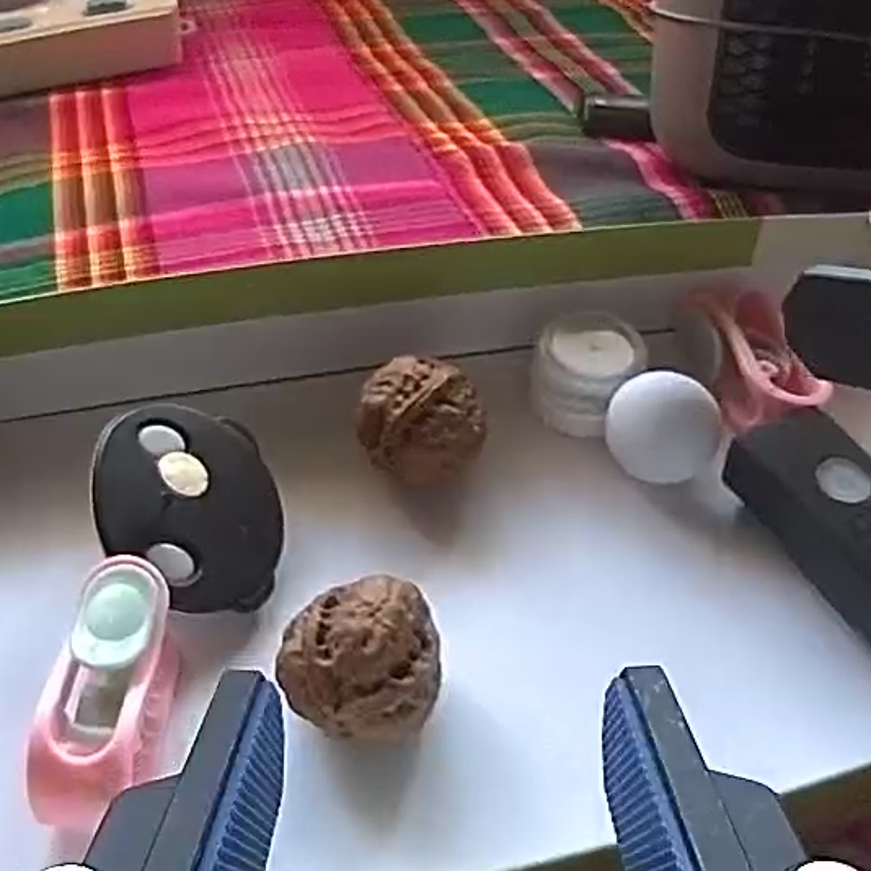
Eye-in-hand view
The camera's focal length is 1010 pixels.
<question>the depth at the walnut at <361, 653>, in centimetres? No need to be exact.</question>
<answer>16 cm</answer>
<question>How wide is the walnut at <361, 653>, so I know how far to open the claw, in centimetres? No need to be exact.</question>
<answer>3 cm</answer>
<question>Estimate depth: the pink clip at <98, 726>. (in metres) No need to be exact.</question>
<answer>0.15 m</answer>
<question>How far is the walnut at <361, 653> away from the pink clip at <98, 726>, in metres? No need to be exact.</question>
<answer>0.05 m</answer>
